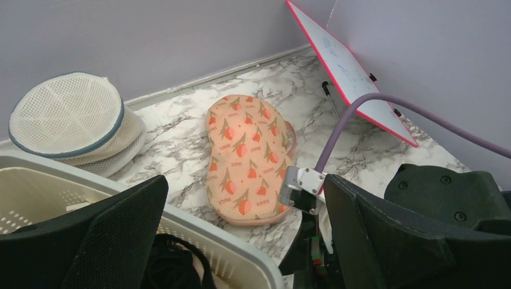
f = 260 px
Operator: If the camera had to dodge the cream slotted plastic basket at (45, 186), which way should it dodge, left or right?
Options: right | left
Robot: right
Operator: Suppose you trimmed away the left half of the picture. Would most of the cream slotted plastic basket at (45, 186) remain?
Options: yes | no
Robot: no
